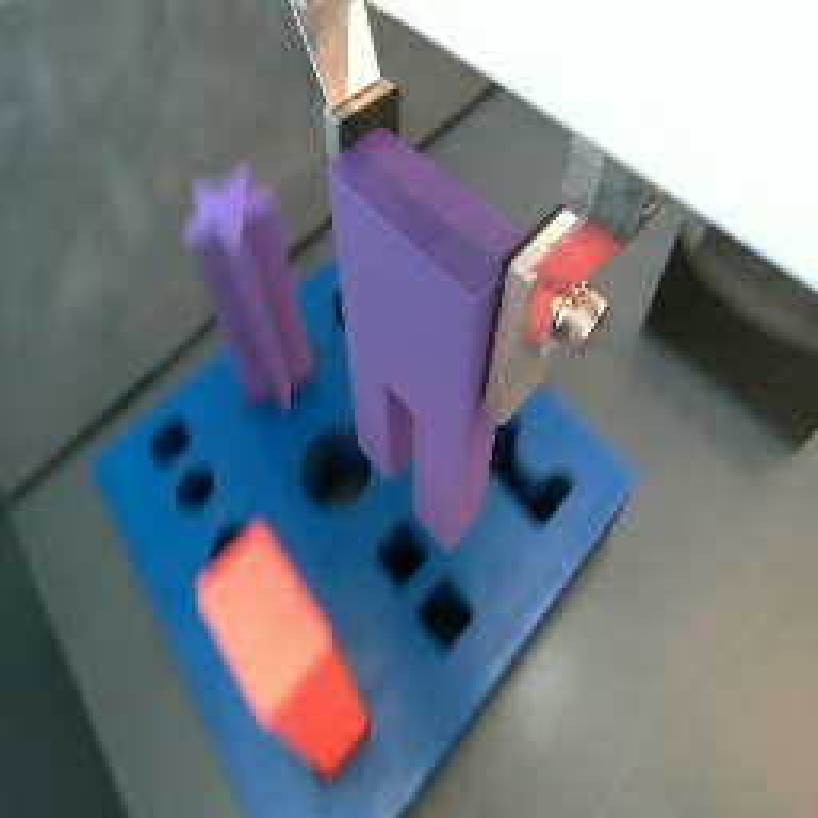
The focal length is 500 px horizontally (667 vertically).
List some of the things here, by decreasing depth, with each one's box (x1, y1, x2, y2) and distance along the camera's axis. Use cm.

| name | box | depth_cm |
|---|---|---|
| blue peg board | [96, 265, 633, 818] | 28.6 |
| red block | [198, 521, 367, 780] | 15.1 |

